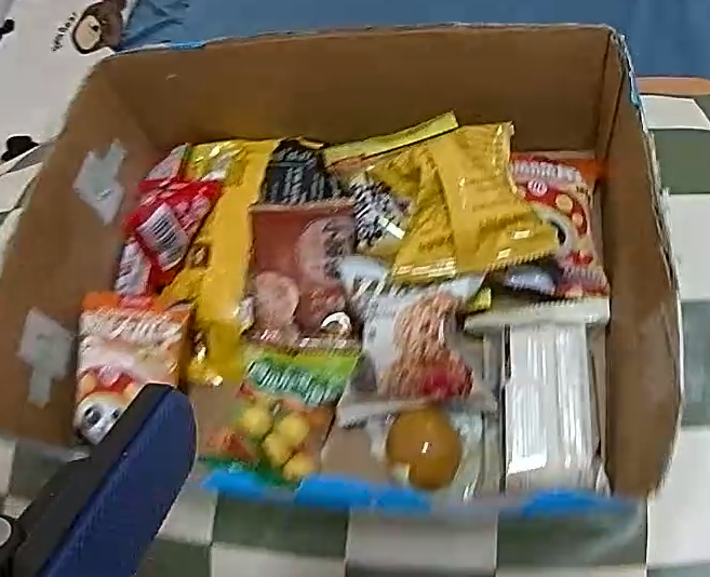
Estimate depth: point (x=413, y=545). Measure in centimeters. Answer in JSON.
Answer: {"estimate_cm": 33.6}
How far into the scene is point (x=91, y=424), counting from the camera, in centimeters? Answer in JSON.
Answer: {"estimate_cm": 36.5}
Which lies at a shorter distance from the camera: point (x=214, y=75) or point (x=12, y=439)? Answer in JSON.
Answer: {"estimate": "point (x=12, y=439)"}
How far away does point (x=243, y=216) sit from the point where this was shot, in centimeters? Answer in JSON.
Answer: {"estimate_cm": 39.4}
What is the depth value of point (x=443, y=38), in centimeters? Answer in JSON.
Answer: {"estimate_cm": 34.4}
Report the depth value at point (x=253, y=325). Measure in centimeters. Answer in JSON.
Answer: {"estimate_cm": 36.5}
